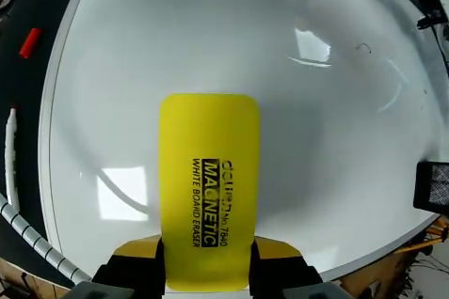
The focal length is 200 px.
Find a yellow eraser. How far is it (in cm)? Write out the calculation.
Position in the image: (209, 130)
Opposite edges: (160, 192), (256, 192)
Span in the image = 256 - 160 = 96 px
True span: about 4.6 cm
Depth = focal length * true span / span in the image = 200 * 4.6 / 96 = 9.6 cm
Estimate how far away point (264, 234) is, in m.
0.155
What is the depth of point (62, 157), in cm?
14.4
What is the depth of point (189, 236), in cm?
9.1
